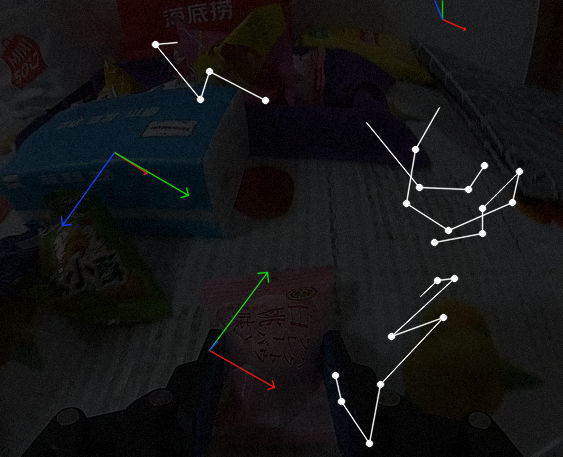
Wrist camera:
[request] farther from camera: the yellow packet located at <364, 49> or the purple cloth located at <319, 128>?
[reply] the yellow packet
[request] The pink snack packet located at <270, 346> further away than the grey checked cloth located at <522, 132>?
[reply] nope
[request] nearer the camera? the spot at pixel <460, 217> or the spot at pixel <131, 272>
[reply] the spot at pixel <131, 272>
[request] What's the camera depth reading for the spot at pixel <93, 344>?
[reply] 122 millimetres
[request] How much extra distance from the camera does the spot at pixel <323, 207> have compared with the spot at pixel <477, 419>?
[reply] 127 millimetres
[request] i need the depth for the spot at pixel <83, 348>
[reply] 120 millimetres
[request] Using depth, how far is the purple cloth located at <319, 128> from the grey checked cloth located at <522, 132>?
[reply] 220 millimetres
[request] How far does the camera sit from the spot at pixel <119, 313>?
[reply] 123 millimetres
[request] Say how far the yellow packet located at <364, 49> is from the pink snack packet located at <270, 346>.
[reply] 392 millimetres
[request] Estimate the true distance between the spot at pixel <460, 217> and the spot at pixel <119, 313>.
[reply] 201 millimetres
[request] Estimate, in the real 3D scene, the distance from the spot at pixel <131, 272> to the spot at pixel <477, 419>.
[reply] 143 millimetres
